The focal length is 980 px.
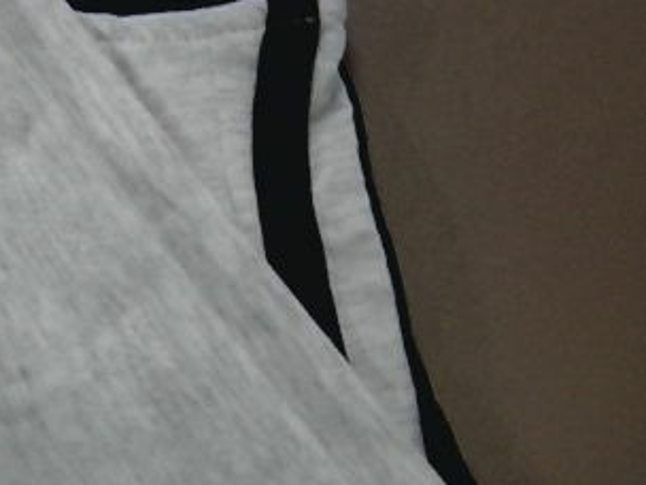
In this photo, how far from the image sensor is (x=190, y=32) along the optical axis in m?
0.208

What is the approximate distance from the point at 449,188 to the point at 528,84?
0.091 ft

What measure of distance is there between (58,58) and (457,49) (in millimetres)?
84

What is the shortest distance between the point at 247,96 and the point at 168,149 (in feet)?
0.065

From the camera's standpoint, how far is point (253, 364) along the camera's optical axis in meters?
0.186

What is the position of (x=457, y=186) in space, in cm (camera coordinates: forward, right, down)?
(20.5, 2.7, -1.1)

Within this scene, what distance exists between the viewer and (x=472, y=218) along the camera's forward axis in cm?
20.3

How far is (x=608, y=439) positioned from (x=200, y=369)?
78mm

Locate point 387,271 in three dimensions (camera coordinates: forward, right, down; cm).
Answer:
(19.3, 1.2, 0.6)

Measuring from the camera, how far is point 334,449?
0.183 metres

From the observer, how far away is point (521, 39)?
8.46 inches

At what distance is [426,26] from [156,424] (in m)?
0.100

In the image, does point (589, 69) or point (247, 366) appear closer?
point (247, 366)

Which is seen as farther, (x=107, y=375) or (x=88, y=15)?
(x=88, y=15)

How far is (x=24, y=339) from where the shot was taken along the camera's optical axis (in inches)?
7.40

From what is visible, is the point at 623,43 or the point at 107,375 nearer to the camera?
the point at 107,375

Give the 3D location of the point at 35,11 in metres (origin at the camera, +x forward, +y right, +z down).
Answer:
(0.209, -0.062, -0.050)

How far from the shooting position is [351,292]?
0.630ft

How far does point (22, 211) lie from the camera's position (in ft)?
0.641

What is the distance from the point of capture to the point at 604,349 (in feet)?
0.647

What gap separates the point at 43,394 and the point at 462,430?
0.081m
